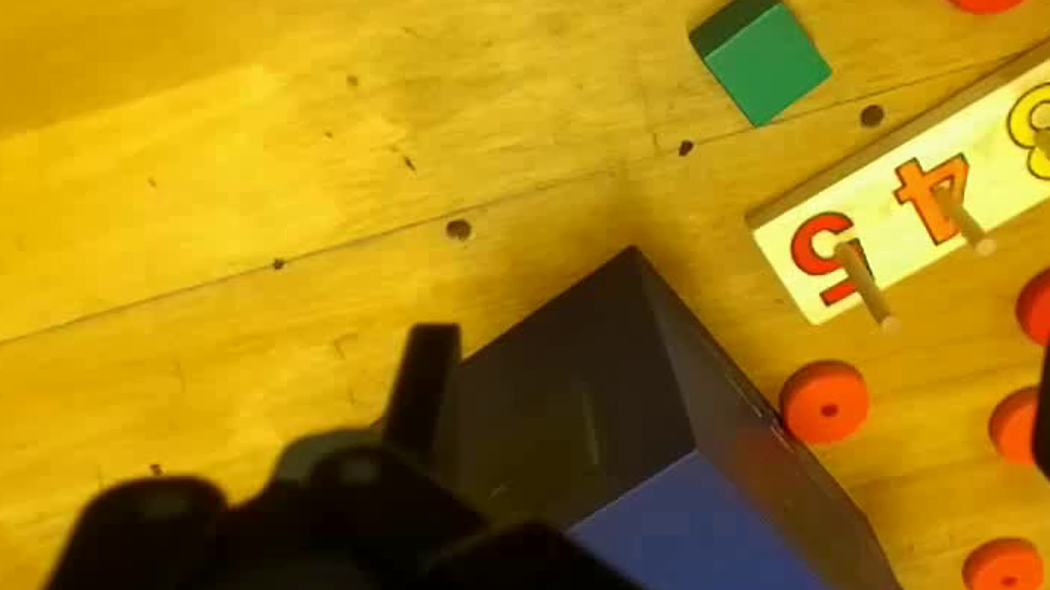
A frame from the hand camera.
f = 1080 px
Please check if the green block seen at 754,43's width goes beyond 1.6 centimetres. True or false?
true
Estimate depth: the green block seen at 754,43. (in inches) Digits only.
14.0
